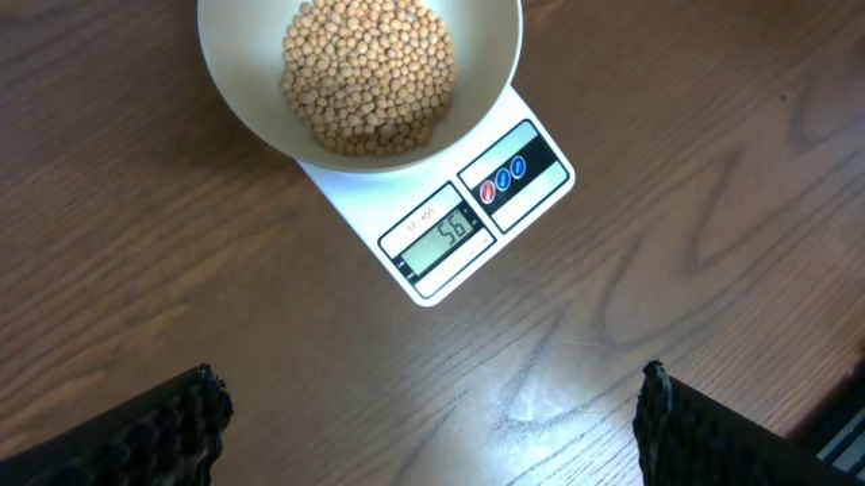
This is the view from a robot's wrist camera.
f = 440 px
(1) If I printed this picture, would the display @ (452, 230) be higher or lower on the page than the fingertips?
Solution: higher
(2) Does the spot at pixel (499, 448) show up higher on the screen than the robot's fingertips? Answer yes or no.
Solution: no
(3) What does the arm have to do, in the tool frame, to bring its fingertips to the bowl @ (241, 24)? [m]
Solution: 0.111 metres left, 0.075 metres up, 0.207 metres forward
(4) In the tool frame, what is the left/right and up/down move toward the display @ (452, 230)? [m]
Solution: 0.012 metres right, 0.056 metres down
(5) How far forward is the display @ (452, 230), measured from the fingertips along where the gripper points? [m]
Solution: approximately 0.213 metres
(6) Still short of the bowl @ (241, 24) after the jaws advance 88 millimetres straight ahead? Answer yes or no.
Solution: yes
